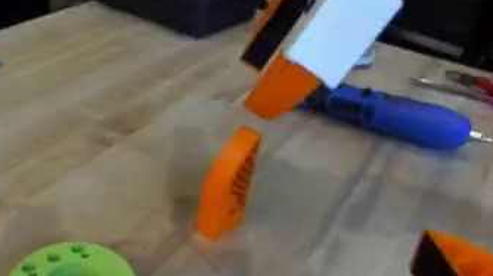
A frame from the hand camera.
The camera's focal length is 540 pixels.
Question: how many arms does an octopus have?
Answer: Eight

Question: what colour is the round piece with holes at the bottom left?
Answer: It's light green.

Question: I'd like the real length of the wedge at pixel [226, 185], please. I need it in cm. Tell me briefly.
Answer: Tip to tip, the wedge at pixel [226, 185] measures about 9.4 cm.

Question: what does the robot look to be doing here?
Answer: It seems to be picking up or setting down an upright orange part.

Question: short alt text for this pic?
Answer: Workbench with gripper and tools

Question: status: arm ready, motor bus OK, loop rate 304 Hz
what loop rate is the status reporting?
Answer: 304 Hz

